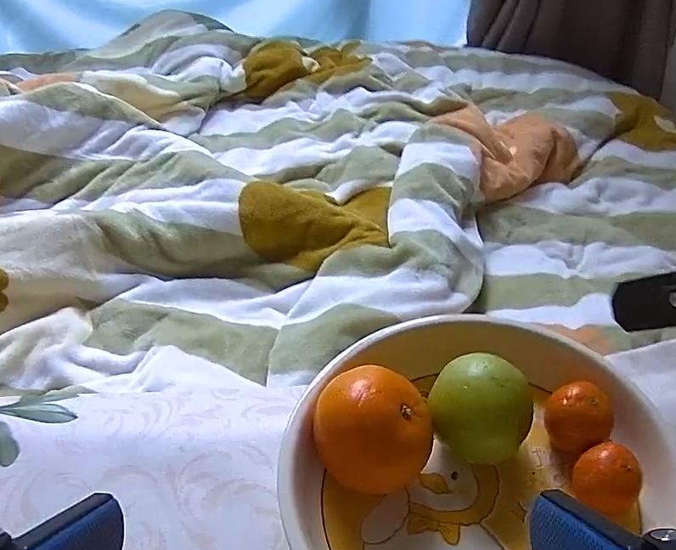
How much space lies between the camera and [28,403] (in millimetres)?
331

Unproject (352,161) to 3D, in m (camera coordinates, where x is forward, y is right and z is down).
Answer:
(0.833, 0.019, -0.150)

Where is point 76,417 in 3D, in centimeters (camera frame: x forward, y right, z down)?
(31.6, -14.1, 7.4)

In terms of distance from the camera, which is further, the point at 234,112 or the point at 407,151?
the point at 234,112

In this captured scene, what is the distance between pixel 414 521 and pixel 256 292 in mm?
416

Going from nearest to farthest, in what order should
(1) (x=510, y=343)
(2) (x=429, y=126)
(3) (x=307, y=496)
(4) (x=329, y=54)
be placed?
(3) (x=307, y=496) < (1) (x=510, y=343) < (2) (x=429, y=126) < (4) (x=329, y=54)

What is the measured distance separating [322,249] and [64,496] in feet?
1.428

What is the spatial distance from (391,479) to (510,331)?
0.113m

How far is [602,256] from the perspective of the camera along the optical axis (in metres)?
0.746

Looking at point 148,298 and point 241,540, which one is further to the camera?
point 148,298

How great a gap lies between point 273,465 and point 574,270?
21.71 inches

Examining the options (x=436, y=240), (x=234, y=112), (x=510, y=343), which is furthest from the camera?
(x=234, y=112)

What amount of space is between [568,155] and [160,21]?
787mm

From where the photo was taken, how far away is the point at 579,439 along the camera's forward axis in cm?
28.5

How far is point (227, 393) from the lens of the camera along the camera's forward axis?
0.354 m

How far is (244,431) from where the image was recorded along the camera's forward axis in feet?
1.033

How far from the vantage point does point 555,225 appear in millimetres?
792

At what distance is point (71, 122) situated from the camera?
0.786m

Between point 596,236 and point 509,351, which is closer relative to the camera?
point 509,351

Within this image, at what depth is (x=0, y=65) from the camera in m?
1.068

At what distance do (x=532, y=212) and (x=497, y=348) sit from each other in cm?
52.0

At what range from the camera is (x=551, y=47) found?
1.306m

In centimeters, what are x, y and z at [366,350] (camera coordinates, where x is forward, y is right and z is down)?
(31.4, 1.4, 3.8)
